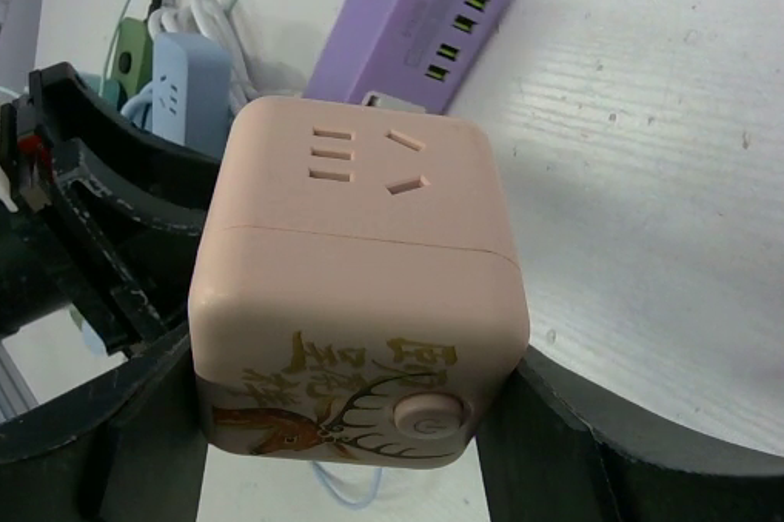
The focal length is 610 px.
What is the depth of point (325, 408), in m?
0.111
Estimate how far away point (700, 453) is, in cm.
6.5
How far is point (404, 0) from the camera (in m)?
0.234
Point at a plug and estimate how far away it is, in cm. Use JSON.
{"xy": [359, 316], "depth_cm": 9.6}
